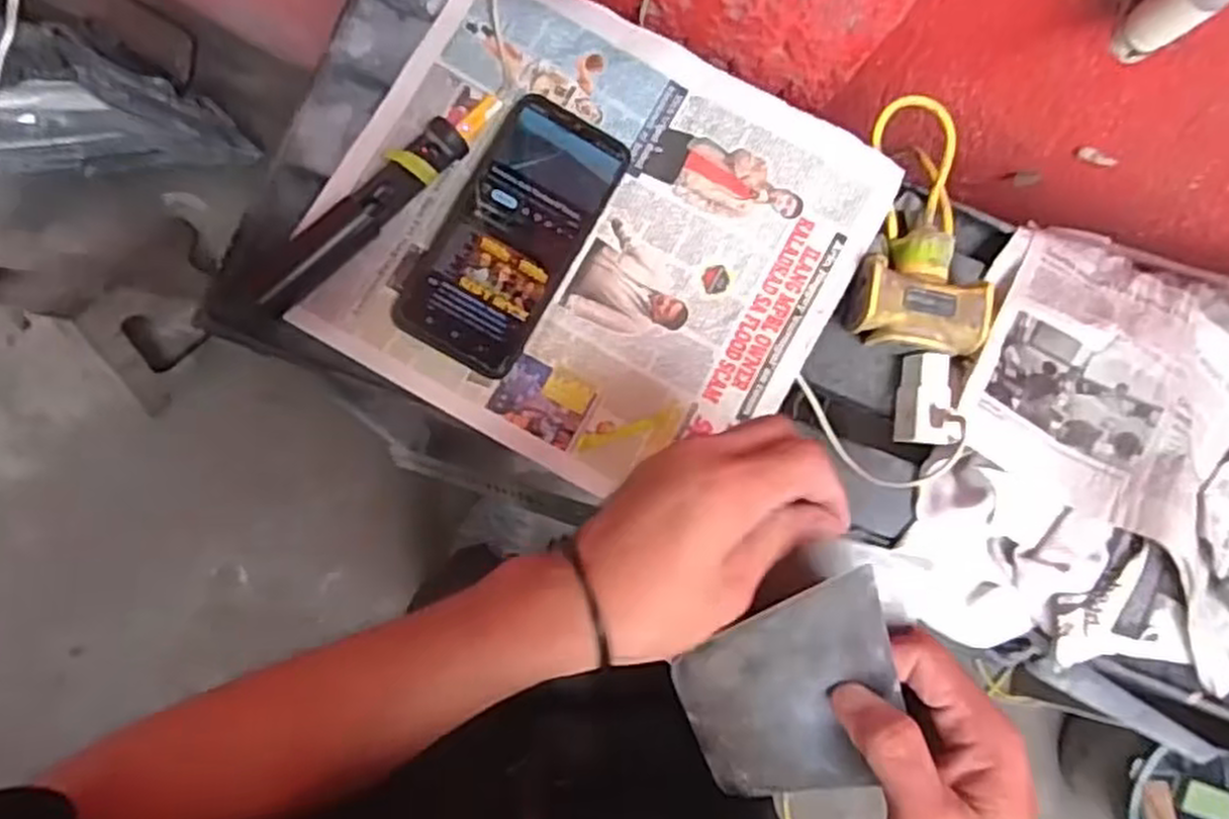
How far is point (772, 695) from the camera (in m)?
0.37
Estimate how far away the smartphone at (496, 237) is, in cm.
50.6
